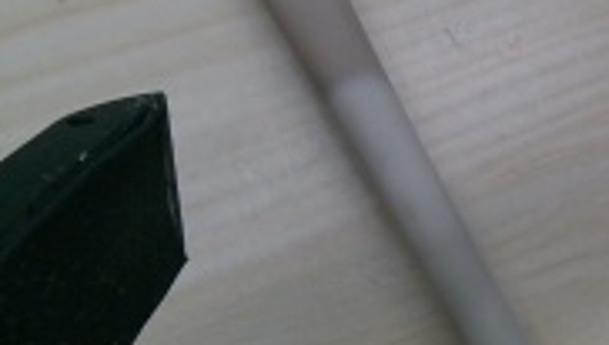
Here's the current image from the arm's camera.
1. What distance separates the surface at (35,85) from the camera (millimeters)?
196 mm
2. What distance separates the surface at (530,139) from the camera (millimeters)?
174 mm
3. What distance separates the surface at (356,329) from the camera (millimeters)?
169 mm
4. What distance separates the surface at (75,155) from the camera (millimeters)?
86 mm
5. What distance separates the surface at (483,61) from the camera (millimeters)?
181 mm
6. What distance separates the surface at (292,333) from the camera (millimeters)?
171 mm
7. From this vantage point, how far off is the surface at (306,326) (millimeters)?
171 mm
